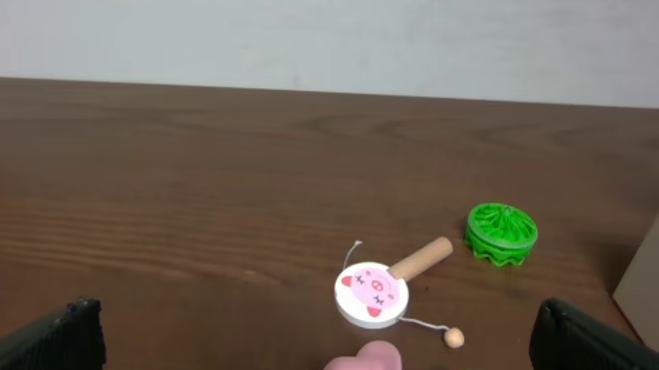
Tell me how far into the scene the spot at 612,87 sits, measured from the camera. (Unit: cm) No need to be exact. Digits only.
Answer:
59
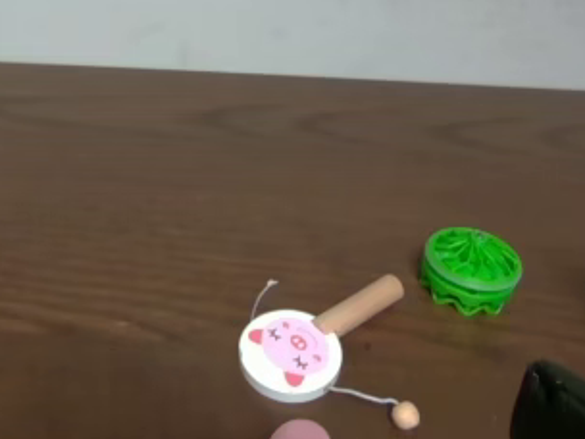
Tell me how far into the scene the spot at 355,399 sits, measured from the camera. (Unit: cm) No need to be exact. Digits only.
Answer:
31
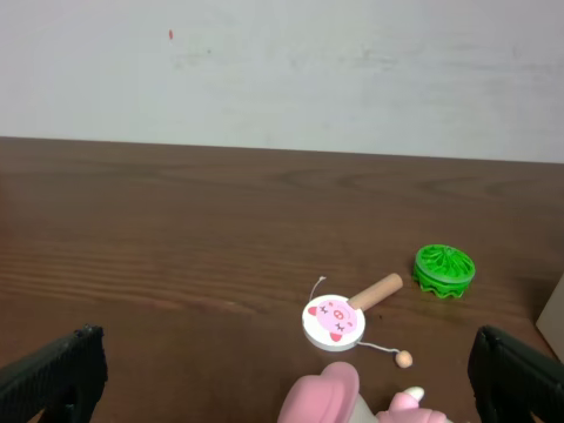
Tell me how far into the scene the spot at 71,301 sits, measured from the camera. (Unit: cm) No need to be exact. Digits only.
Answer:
33
